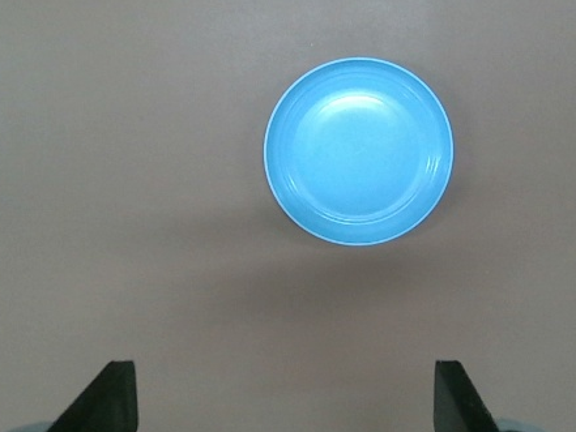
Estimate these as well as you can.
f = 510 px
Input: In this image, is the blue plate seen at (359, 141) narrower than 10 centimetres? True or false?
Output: false
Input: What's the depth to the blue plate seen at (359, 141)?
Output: Estimated at 54.3 centimetres.
